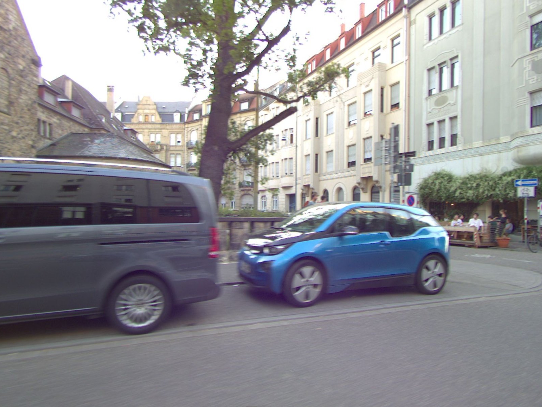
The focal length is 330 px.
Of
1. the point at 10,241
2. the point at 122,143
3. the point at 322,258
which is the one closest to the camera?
the point at 10,241

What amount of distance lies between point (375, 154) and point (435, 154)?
13884mm

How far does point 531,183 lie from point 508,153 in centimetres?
283

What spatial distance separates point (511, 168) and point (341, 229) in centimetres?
1684

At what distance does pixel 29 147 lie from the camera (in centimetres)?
2127

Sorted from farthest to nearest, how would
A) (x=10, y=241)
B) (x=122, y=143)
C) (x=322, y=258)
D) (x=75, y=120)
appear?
(x=75, y=120) > (x=122, y=143) > (x=322, y=258) > (x=10, y=241)

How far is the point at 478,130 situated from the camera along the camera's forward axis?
19990 mm

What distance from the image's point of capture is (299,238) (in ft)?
16.7

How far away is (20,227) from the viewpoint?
3217mm

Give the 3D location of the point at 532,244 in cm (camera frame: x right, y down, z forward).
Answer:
(1115, 167, 1489)

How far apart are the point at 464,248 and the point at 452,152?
33.3ft

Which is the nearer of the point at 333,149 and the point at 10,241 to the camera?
the point at 10,241

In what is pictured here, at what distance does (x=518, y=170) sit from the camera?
16.9 metres

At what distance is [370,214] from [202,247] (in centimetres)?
341

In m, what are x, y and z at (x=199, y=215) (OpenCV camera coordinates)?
(-0.88, 0.14, 4.05)

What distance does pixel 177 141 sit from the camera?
194ft

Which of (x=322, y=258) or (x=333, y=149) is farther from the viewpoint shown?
(x=333, y=149)

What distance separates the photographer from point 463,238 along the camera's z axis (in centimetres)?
1631

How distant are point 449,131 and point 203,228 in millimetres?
22379

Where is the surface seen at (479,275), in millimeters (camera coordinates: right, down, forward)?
(4538, 1506, 7537)

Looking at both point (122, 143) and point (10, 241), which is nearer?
point (10, 241)

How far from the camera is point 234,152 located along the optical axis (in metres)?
14.2

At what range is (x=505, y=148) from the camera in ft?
61.2
